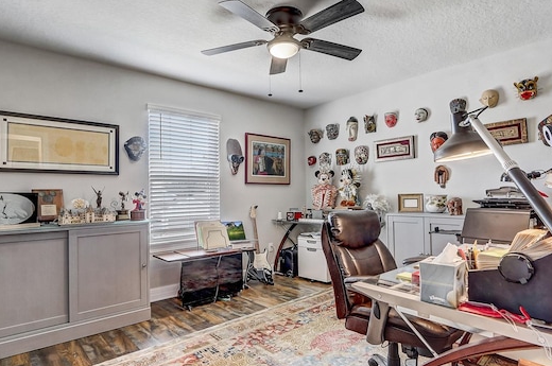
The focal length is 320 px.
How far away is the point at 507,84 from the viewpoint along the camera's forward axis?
3445 mm

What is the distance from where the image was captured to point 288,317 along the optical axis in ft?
10.4

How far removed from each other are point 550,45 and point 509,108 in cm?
64

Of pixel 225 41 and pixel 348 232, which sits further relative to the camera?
pixel 225 41

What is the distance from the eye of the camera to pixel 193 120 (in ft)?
13.7

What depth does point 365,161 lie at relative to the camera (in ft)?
15.2

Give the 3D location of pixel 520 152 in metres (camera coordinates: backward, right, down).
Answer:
(-3.35, 2.49, -0.31)

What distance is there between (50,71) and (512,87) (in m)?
4.68

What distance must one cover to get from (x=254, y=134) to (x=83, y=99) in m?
2.28

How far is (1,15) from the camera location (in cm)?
245

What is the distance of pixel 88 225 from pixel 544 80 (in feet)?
14.9

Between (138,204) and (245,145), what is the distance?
6.05 feet

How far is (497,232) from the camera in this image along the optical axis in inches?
105

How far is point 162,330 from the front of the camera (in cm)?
289

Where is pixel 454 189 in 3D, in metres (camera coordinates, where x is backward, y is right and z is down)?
(-3.79, 2.07, 0.08)

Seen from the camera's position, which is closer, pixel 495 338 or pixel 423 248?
pixel 495 338

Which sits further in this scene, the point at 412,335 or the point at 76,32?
the point at 76,32

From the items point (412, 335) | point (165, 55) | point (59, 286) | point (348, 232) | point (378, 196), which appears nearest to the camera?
point (412, 335)

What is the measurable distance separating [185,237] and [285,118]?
2515 millimetres

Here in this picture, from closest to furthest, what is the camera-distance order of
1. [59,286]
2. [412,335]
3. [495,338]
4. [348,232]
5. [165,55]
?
[495,338]
[412,335]
[348,232]
[59,286]
[165,55]

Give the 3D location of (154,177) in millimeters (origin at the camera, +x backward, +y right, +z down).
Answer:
(-3796, -1462, -62)

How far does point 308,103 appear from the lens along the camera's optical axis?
5.22 metres

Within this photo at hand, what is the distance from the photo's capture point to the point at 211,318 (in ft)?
10.4
